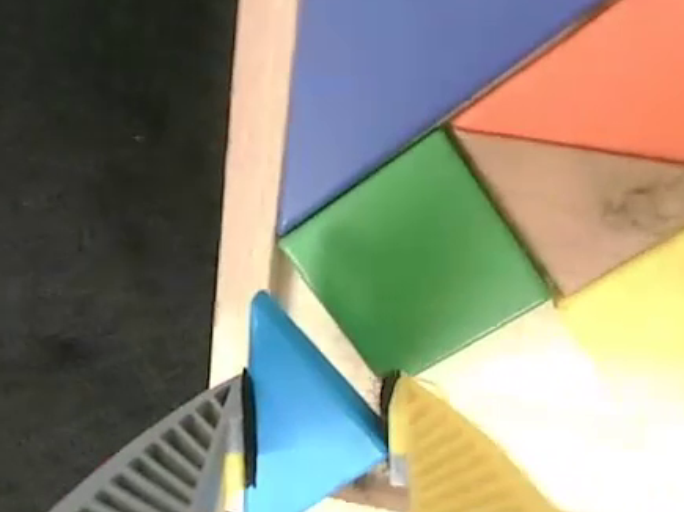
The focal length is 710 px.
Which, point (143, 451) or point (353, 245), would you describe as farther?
point (353, 245)

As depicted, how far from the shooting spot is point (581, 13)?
4.55 inches

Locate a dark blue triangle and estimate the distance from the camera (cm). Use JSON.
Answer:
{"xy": [400, 52], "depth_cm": 12.2}

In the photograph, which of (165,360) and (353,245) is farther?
(165,360)

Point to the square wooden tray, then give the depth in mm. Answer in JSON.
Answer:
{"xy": [250, 113], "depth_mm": 129}

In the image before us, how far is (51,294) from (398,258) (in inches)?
3.18

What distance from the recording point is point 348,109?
126mm

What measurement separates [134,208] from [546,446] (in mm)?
96

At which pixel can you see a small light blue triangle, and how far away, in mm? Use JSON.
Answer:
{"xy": [297, 427], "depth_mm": 119}

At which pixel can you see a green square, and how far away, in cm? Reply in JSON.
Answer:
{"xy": [415, 255], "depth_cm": 12.8}

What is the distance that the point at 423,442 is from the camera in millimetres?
109

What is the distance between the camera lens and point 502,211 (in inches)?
4.94

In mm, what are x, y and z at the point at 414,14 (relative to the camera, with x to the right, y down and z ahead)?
(12, -39, 119)

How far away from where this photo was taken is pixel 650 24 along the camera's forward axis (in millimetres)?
114

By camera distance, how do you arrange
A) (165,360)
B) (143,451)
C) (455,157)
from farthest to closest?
1. (165,360)
2. (455,157)
3. (143,451)

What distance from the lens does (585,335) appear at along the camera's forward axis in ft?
0.426

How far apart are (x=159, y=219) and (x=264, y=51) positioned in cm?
4.1

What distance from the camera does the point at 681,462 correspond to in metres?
0.135

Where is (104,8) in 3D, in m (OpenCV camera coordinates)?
(-0.044, -0.046, 0.133)

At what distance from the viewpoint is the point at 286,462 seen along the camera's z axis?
120 millimetres
